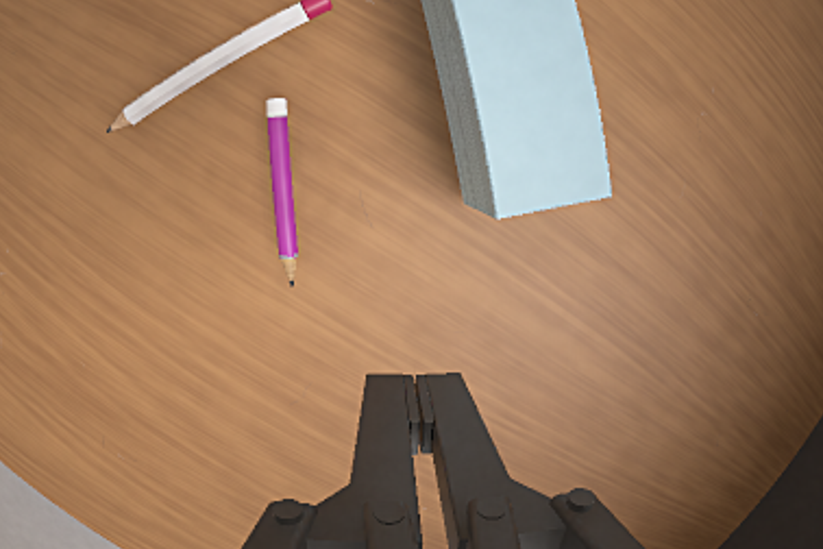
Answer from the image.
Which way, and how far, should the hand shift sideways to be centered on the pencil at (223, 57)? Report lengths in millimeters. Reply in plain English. 78 mm to the left, approximately.
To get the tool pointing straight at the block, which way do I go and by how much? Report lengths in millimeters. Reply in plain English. Shift it 36 mm to the right and 94 mm up.
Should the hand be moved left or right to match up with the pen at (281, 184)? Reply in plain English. left
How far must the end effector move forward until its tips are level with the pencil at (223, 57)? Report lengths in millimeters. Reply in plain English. About 96 mm, forward only.
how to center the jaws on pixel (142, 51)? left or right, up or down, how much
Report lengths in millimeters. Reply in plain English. 126 mm to the left and 116 mm up, roughly.
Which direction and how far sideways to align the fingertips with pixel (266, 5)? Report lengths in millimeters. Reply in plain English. Roughly 61 mm to the left for pixel (266, 5).
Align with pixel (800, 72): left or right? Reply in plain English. Going by the photo, right.
